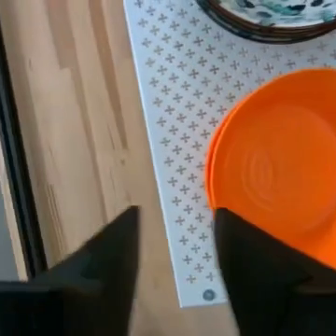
the orange bowls at (316, 160) z-depth - 205mm
the orange bowls at (316, 160) lateral offset from jaws - 100mm right
